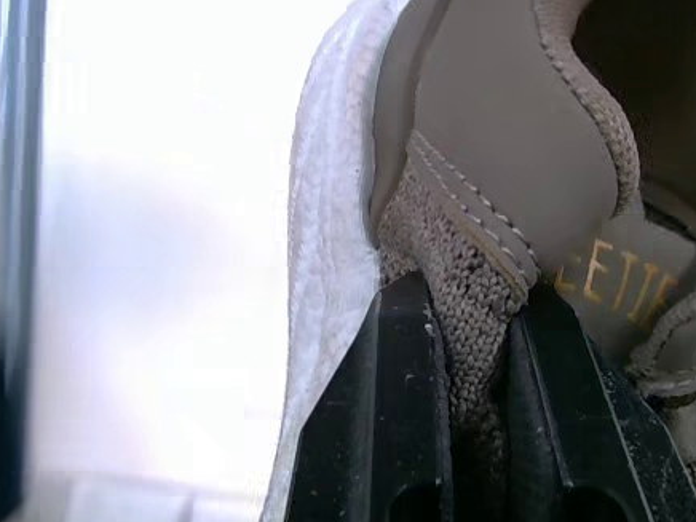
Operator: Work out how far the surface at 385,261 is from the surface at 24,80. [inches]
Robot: Close to 34.3 in.
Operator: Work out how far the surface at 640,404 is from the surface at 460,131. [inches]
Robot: Close to 1.6 in.
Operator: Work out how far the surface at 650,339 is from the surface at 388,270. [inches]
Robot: Close to 1.5 in.
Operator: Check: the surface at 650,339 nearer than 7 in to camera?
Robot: Yes
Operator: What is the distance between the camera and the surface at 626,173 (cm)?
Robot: About 7.3 cm.
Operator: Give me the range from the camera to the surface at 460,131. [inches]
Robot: 3.2 in.
